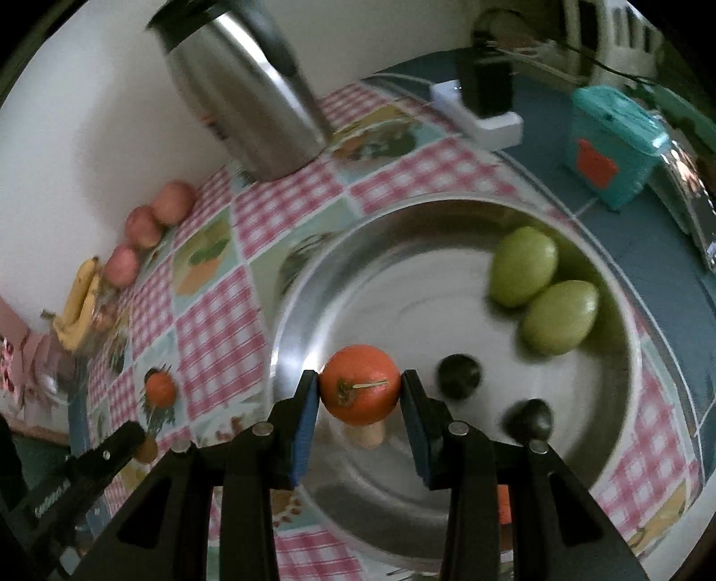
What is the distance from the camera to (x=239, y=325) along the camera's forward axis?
234 mm

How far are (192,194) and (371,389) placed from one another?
1.375 feet

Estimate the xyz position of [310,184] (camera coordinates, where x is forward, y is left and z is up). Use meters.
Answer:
(0.266, 0.048, 0.129)

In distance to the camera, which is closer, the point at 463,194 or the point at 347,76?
the point at 463,194

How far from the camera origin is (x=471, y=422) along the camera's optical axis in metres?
0.146

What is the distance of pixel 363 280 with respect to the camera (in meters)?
0.196

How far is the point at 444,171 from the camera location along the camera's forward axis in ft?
0.701

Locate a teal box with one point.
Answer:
(612, 144)

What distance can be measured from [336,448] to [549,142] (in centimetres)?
33.3

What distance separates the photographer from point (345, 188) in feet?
0.803

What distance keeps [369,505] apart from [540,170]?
0.968 feet

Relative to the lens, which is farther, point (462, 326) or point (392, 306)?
point (392, 306)

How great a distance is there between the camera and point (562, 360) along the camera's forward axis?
5.31 inches

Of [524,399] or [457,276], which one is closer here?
[524,399]

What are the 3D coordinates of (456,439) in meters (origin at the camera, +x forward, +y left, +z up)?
(0.072, -0.030, -0.040)

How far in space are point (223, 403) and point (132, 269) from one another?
33.9 centimetres

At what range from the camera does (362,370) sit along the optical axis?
0.357 ft

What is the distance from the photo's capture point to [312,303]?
0.613 feet

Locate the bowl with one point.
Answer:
[313,287]

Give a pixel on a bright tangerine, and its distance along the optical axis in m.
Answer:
[360,385], 0.104 m
